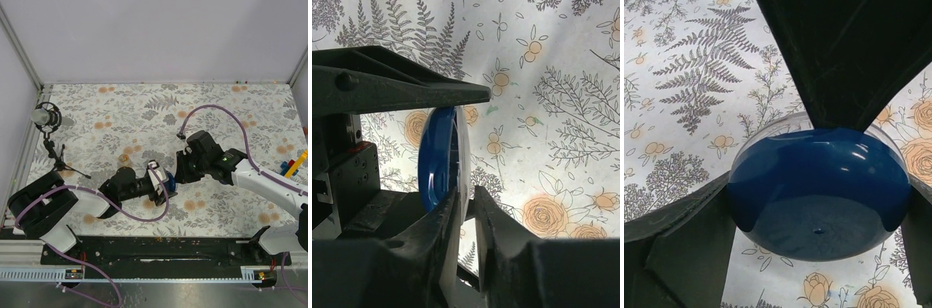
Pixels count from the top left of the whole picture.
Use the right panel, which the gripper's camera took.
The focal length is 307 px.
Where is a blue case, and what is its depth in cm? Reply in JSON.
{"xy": [818, 180], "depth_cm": 11.0}
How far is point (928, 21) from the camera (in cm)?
7.8
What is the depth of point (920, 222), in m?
0.111
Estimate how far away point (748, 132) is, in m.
0.254
